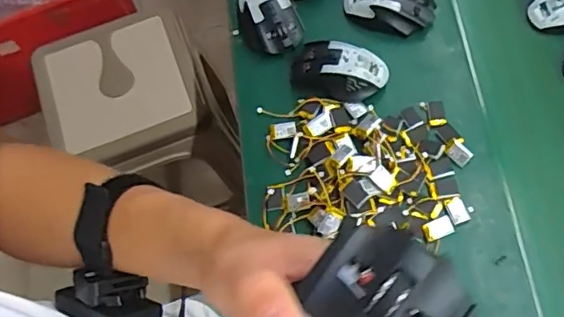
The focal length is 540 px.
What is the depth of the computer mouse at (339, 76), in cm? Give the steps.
Edges: (291, 62), (387, 81)
Physical size ~ 12.3 cm
Size in pixels = sqrt((387 - 291)**2 + (81 - 62)**2) = 98 px
Distance = focal length * physical size / size in pixels = 540 * 12.3 / 98 = 67.8 cm
